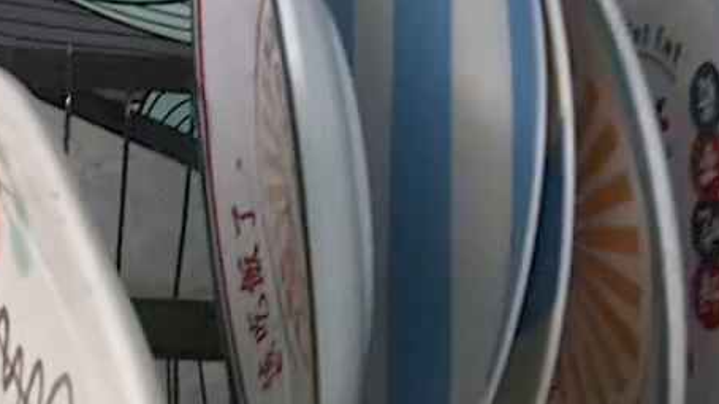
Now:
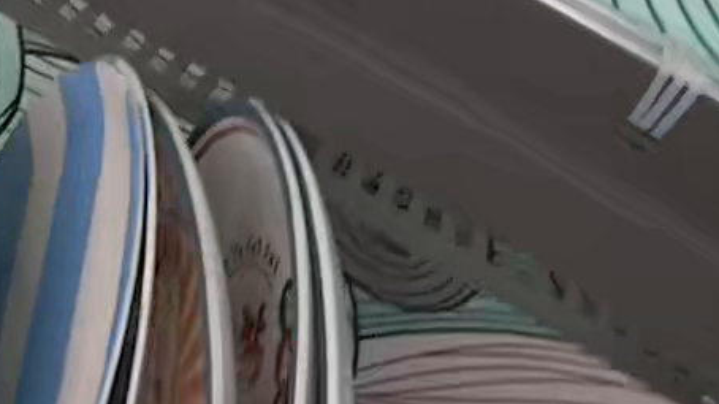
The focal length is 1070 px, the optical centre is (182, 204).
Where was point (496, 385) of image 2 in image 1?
out of view
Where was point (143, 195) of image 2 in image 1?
out of view
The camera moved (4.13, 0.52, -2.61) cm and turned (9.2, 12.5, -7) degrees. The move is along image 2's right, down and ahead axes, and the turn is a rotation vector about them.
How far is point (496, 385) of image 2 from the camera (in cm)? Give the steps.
Match in image 1: out of view, so can't triangulate
Depth ≈ 62.6 cm
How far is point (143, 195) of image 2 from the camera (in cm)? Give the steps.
Match in image 1: out of view, so can't triangulate
Depth ≈ 27.9 cm
